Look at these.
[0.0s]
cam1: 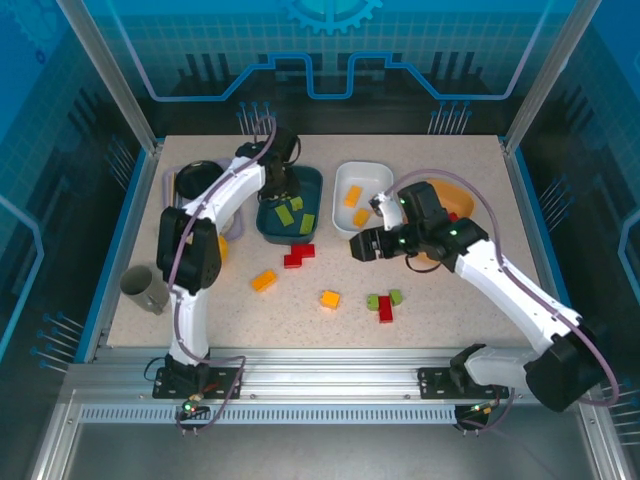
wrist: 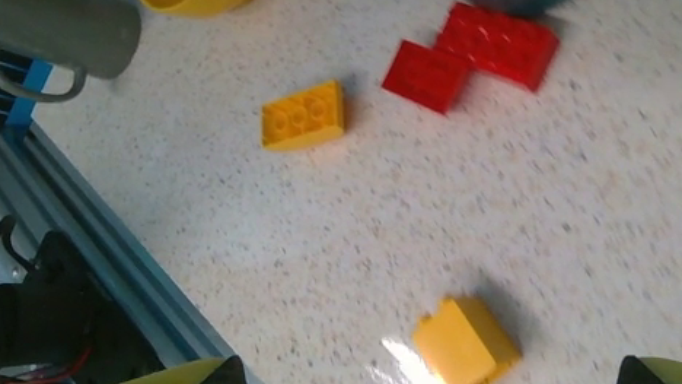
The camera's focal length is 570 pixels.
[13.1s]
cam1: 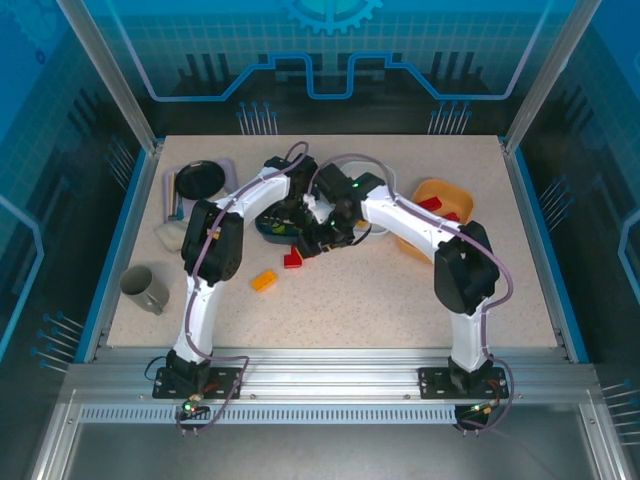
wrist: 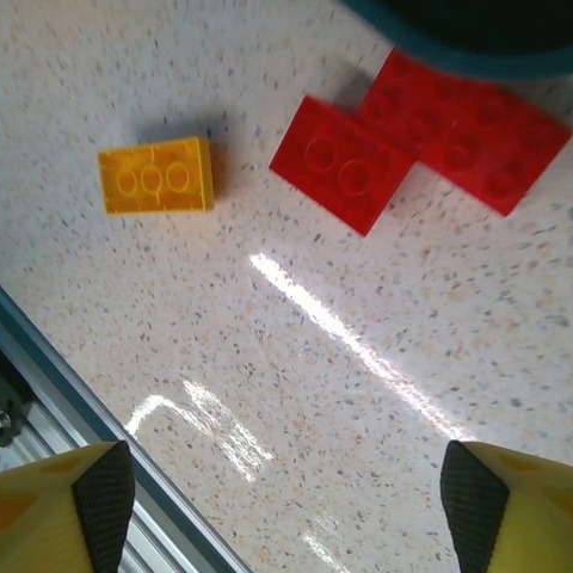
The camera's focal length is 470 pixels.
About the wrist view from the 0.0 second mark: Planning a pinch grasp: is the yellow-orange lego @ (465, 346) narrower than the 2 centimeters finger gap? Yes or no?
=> no
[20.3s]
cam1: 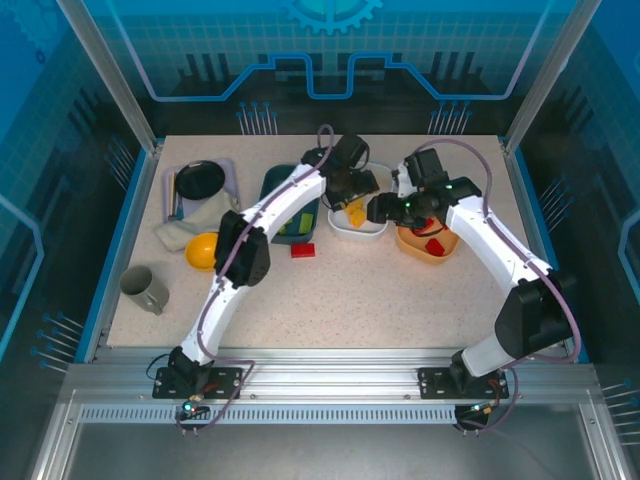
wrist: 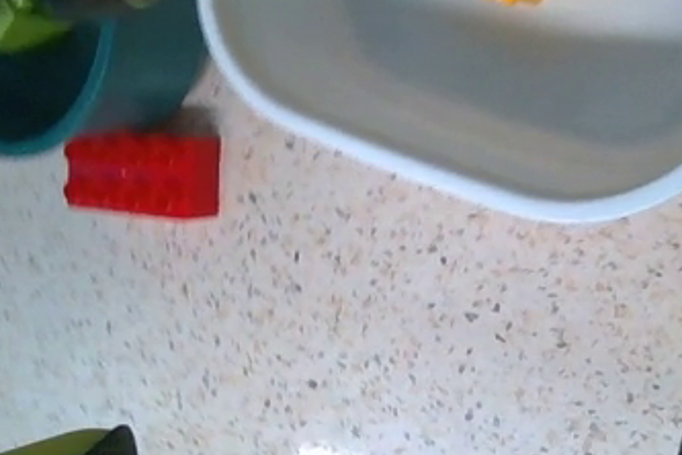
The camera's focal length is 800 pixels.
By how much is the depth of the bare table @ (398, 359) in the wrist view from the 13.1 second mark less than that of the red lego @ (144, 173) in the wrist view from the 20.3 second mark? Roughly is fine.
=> 11 centimeters
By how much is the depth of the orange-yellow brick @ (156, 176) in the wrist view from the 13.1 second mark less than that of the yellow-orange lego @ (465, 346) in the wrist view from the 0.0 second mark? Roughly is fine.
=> 5 centimeters
